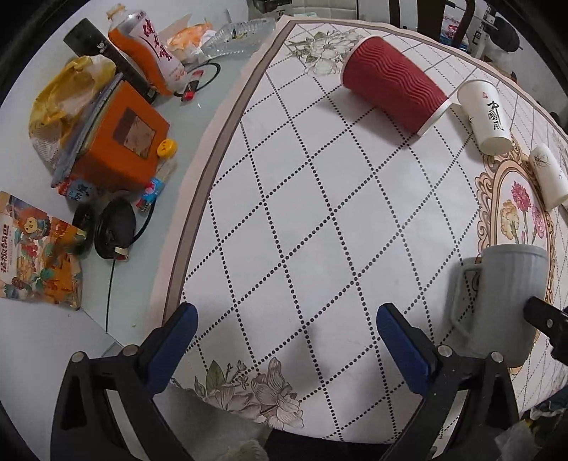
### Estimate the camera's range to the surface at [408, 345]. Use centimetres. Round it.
7 centimetres.

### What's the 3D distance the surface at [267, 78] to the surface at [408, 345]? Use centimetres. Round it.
34 centimetres.

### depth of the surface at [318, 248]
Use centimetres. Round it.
20 centimetres.

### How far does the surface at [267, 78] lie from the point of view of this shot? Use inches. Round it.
10 inches.

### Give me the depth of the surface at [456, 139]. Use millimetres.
189 millimetres.

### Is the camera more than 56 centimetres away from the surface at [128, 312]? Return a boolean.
False

